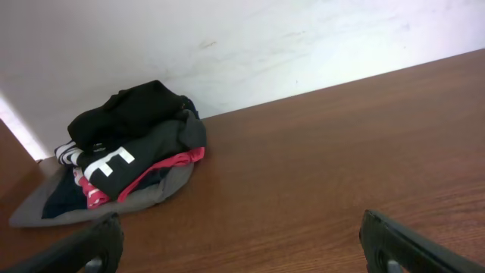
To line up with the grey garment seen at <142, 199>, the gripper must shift left.
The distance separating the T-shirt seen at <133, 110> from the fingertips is three hundred forty-nine millimetres.
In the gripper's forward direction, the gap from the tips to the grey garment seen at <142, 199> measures two hundred sixteen millimetres.
